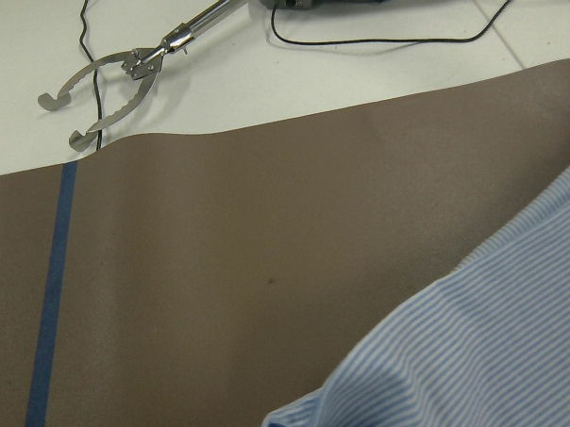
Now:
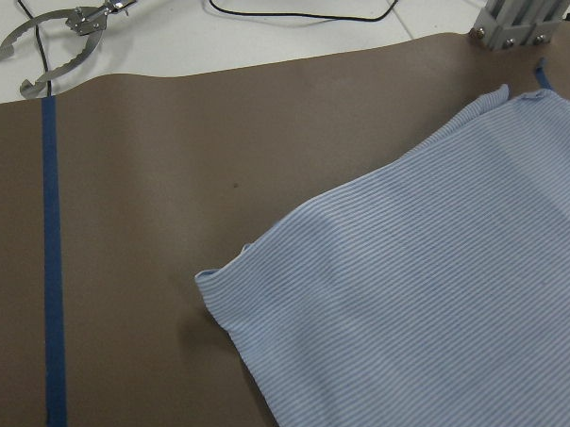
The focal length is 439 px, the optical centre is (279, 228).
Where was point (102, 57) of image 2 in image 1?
[157, 101]
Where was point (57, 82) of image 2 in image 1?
[108, 131]
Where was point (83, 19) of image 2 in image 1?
[138, 62]
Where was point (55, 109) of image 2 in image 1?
[75, 178]
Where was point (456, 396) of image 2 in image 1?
out of view
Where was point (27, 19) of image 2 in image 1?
[87, 63]
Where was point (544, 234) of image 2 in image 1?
out of view
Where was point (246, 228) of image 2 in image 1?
[279, 345]
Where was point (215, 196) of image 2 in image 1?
[243, 296]
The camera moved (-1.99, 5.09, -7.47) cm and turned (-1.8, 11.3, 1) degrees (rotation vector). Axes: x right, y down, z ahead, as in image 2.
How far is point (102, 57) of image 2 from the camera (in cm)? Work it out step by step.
Same point in image 1: (157, 101)
Lens distortion: small
Without the rotation = (157, 101) rotated by (1.8, -11.3, -1) degrees = (52, 78)
Parallax in x = 52 - 102 = -50 px
Pixels from centre = 52 - 279 = -227 px
Depth = (focal length * move right - pixels from centre * move ahead) / parallax = (439 * (-1.99) - (-227) * (-7.47)) / (-50) = (-873.61 - 1695.69) / (-50) = -2569.3 / (-50) = 51.4 cm
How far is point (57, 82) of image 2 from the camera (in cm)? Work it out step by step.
Same point in image 1: (108, 131)
Lens distortion: small
Without the rotation = (108, 131) rotated by (1.8, -11.3, -1) degrees = (-6, 109)
Parallax in x = -6 - 57 = -63 px
Pixels from centre = -6 - 279 = -285 px
Depth = (focal length * move right - pixels from centre * move ahead) / parallax = (439 * (-1.99) - (-285) * (-7.47)) / (-63) = (-873.61 - 2128.95) / (-63) = -3002.56 / (-63) = 47.7 cm
